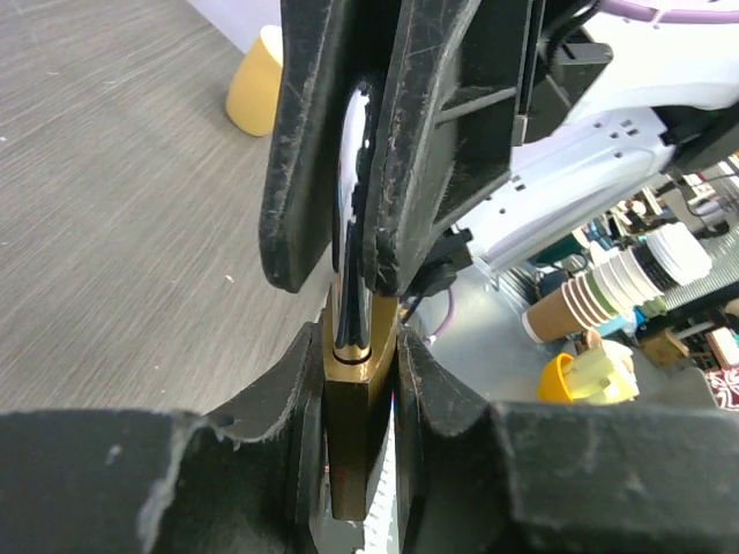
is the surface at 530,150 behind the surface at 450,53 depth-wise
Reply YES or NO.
YES
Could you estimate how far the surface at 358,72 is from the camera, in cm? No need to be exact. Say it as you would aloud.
Nine centimetres
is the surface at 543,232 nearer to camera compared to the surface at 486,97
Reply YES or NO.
NO
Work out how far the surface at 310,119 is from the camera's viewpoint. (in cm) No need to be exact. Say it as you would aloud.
Eight centimetres
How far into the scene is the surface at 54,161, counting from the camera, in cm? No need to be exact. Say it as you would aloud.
Thirty-five centimetres
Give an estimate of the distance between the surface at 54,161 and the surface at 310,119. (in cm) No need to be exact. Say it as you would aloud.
Thirty-six centimetres
